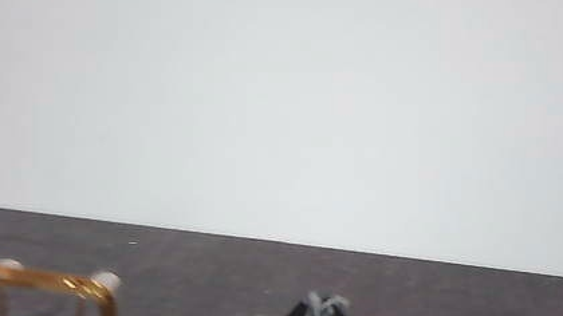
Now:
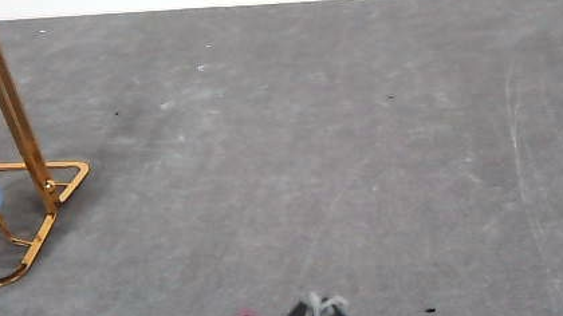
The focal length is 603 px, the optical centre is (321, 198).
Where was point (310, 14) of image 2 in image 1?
[357, 268]
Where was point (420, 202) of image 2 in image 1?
out of view
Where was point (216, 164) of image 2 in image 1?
out of view
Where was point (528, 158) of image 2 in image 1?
out of view
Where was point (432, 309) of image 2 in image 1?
out of view
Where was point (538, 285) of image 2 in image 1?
out of view
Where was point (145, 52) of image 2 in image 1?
[213, 289]
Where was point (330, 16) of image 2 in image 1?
[374, 276]
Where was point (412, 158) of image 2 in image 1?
out of view
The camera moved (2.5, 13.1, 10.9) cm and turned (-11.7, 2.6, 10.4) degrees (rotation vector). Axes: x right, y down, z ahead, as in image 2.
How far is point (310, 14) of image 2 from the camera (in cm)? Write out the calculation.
Same point in image 1: (357, 268)
Lens distortion: small
Without the rotation = (357, 268) rotated by (11.7, -2.6, -10.4) degrees = (330, 140)
Disparity in y = 140 - 14 = 126 px
Pixels from centre = 140 - 198 = -58 px
Depth = (focal length * move down - pixels from centre * move ahead) / disparity = (603 * 13.1 - (-58) * 10.9) / 126 = (7899.3 - (-632.2)) / 126 = 8531.5 / 126 = 67.7 cm
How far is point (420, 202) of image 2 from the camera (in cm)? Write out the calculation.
Same point in image 1: out of view, so can't triangulate
Depth by eye: about 36.1 cm
